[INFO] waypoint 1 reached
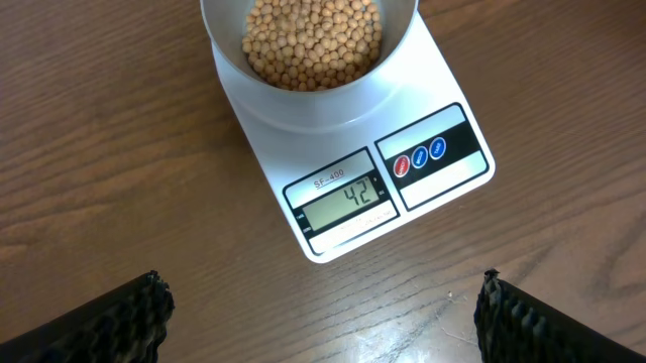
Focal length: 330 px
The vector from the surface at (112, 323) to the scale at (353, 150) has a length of 0.18 meters.
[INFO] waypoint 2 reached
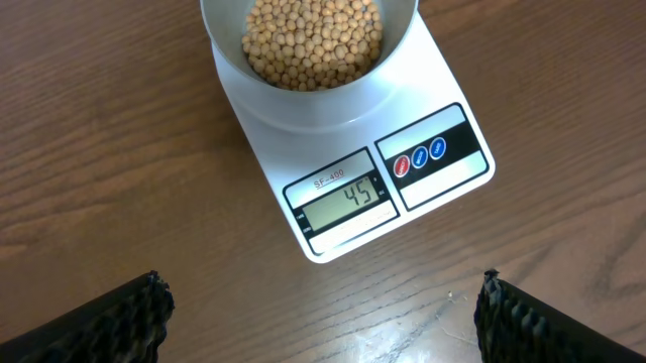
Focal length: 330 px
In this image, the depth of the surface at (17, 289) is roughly 0.25 meters.
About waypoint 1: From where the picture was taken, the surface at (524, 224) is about 0.24 meters away.
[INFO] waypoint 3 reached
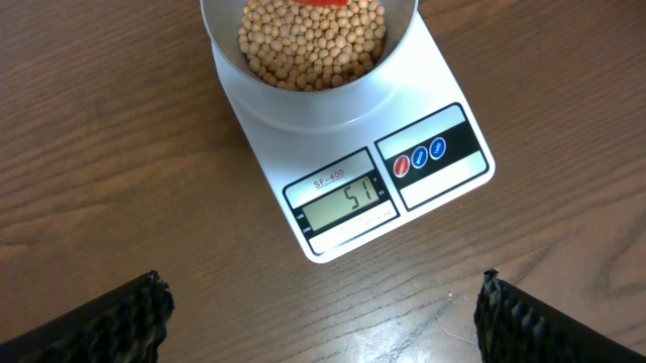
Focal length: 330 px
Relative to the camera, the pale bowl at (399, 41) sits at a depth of 0.18 meters.
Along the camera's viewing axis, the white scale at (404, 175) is 0.23 meters out.
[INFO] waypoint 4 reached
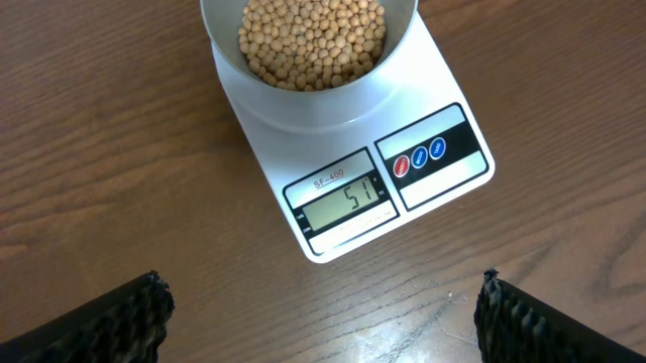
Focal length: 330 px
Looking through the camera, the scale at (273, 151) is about 0.23 meters away.
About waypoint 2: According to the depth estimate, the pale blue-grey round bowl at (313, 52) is 0.20 meters from the camera.
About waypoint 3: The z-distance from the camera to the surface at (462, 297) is 0.24 meters.
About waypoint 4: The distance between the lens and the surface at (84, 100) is 0.26 meters.
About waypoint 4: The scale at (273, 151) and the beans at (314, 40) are 0.08 meters apart.
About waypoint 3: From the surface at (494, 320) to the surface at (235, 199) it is 0.20 meters.
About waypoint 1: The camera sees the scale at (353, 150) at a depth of 0.23 meters.
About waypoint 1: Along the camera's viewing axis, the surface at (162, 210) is 0.25 meters out.
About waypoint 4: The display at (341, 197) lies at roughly 0.23 meters from the camera.
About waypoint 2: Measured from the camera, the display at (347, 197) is 0.23 meters away.
